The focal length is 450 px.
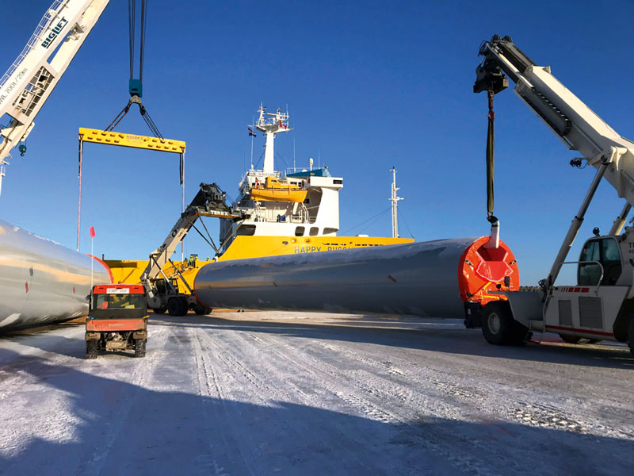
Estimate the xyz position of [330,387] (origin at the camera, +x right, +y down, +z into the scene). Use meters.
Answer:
(0.20, 2.14, 6.48)

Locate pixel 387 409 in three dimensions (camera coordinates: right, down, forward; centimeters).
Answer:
(84, 202, 533)

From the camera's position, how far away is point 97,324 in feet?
30.4

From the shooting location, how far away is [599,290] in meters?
8.63

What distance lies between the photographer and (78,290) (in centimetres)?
1827

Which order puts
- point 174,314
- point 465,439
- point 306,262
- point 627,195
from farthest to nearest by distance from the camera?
point 174,314, point 306,262, point 627,195, point 465,439

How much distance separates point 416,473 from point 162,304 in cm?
2368

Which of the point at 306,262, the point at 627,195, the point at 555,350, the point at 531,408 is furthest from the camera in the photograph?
the point at 306,262

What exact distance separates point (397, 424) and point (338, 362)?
150 inches

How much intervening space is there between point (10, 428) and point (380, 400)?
164 inches

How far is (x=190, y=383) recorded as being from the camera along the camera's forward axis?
6.91 meters

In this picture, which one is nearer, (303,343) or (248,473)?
(248,473)

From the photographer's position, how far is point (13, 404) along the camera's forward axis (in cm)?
577

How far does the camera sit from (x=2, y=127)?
744 inches

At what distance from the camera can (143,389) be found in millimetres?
6516

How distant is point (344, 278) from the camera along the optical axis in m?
15.5

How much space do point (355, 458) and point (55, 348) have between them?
10.3 metres

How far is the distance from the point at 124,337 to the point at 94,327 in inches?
24.9

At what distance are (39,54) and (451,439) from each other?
20383mm

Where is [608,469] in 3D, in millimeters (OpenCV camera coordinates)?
(2294, 1820, 3562)

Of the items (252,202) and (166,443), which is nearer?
(166,443)

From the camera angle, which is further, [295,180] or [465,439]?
[295,180]

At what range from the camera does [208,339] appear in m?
12.5
